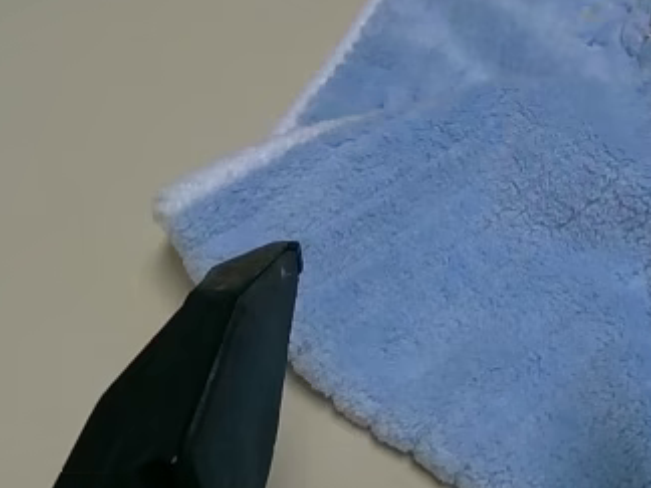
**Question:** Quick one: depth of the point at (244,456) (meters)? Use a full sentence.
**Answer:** The z-distance from the camera to the point at (244,456) is 0.100 m.

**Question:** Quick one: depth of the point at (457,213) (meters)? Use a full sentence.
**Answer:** The z-distance from the camera to the point at (457,213) is 0.205 m.

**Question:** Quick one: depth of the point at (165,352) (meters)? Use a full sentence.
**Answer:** The z-distance from the camera to the point at (165,352) is 0.096 m.

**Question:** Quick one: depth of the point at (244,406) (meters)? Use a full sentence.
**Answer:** The z-distance from the camera to the point at (244,406) is 0.100 m.

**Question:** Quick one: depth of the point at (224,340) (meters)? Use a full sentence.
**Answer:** The z-distance from the camera to the point at (224,340) is 0.096 m.

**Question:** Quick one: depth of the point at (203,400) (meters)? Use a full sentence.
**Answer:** The z-distance from the camera to the point at (203,400) is 0.087 m.

